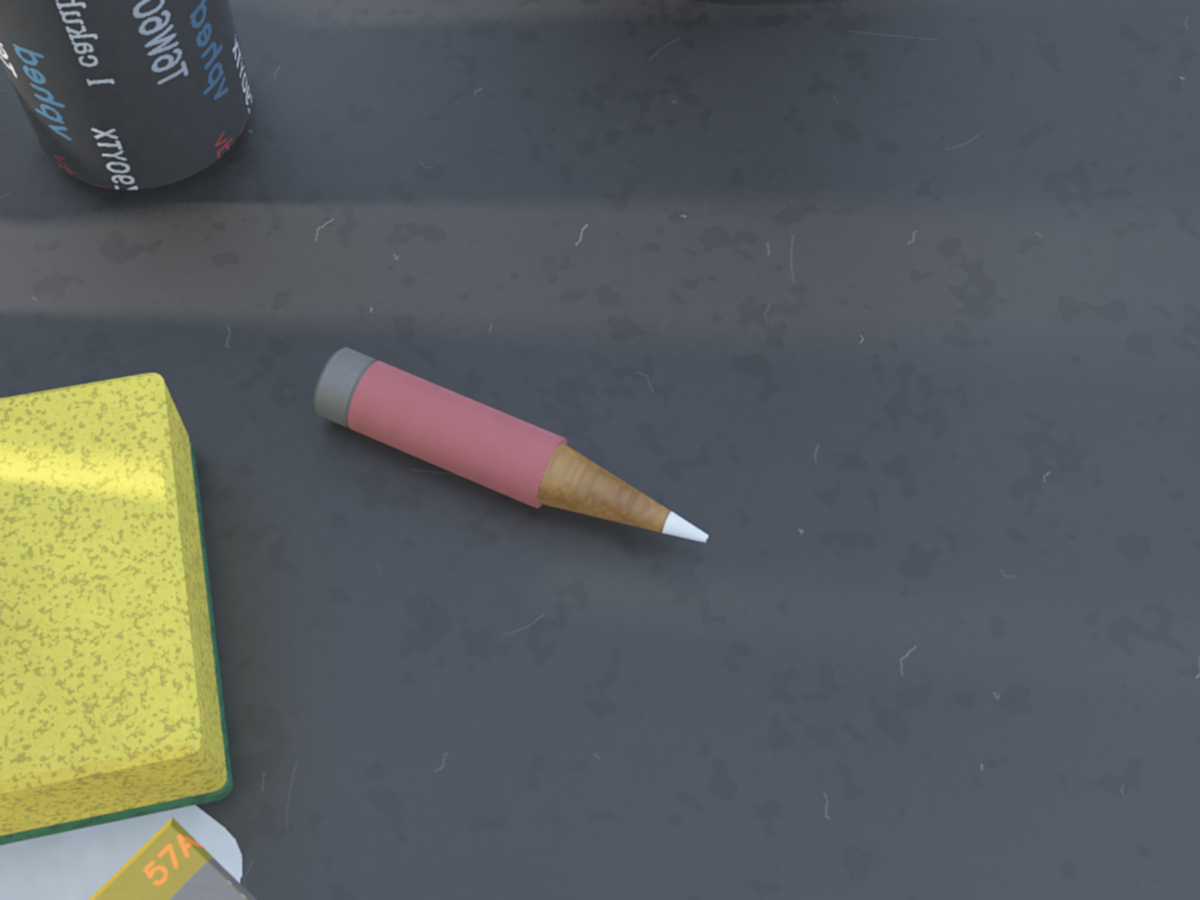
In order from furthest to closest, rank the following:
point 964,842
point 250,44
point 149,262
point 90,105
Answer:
point 250,44 → point 149,262 → point 90,105 → point 964,842

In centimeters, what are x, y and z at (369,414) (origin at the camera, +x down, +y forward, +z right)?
(-0.9, 37.3, -5.6)

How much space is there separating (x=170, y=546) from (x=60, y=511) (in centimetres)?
2.6

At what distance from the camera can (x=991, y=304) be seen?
1.351ft

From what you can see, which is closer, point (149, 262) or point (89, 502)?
point (89, 502)

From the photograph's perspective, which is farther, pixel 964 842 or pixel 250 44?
pixel 250 44

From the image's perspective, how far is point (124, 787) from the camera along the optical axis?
1.049 ft

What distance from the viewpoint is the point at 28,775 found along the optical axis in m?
0.31

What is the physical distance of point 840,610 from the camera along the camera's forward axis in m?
0.37

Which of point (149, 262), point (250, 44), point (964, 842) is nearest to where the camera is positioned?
point (964, 842)

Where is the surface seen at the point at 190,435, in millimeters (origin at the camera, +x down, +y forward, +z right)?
(-4, 386, -104)

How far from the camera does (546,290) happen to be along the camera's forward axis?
0.41 m

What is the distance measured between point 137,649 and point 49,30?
0.15 m

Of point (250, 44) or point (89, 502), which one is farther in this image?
point (250, 44)

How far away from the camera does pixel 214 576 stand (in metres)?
0.37

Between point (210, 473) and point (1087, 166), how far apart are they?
25.8 cm

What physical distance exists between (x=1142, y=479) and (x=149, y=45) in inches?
10.66

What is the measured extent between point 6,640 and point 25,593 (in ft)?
0.04

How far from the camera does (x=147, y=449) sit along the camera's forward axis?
1.120 feet

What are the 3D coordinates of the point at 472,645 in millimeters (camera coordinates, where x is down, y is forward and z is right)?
(47, 362, -30)

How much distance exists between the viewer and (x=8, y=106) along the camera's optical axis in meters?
0.43

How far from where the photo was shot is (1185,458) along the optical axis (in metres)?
0.39

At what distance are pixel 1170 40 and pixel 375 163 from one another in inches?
9.47
